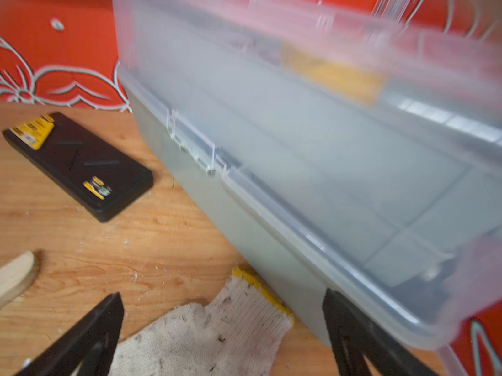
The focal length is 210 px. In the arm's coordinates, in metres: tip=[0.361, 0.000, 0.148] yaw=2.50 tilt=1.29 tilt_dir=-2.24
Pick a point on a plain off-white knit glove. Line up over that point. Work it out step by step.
Plain off-white knit glove: pixel (205, 335)
Where the gripper would land: (208, 362)
Gap right in the picture ≈ -0.004 m
Gap up in the picture ≈ 0.018 m
Picture right, in the arm's axes = (cos(yaw), sin(yaw)) = (cos(2.50), sin(2.50)) = (-0.801, 0.598)
Picture up, in the arm's axes = (-sin(yaw), cos(yaw)) = (-0.598, -0.801)
Move = gap right × picture right + gap up × picture up = -0.004 × (-0.801, 0.598) + 0.018 × (-0.598, -0.801) = (-0.008, -0.017) m
New position = tip + move = (0.361, 0.000) + (-0.008, -0.017) = (0.353, -0.017) m
Distance to move = √((-0.008)² + (-0.017)²) = 0.019 m
Already lined up (within 0.02 m)? 0.019 < 0.02, so yes
